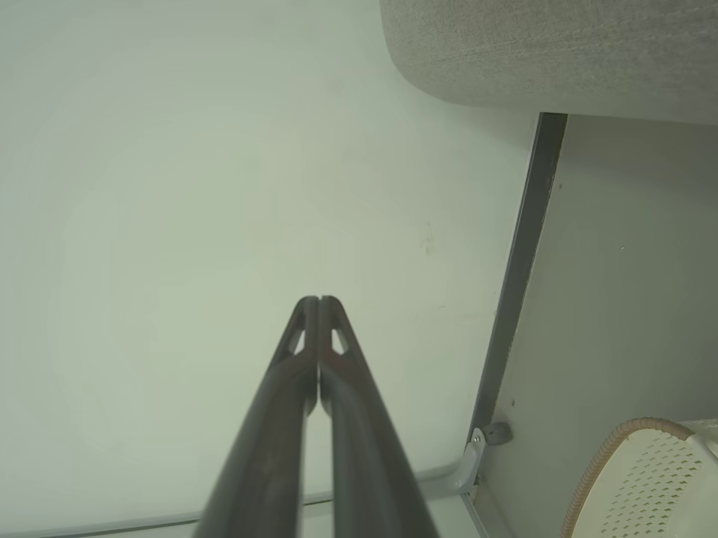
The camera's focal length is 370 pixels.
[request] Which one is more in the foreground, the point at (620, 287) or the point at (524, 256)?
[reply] The point at (620, 287).
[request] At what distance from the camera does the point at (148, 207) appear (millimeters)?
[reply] Roughly 521 mm.
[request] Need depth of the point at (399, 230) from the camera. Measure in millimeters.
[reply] Roughly 632 mm.
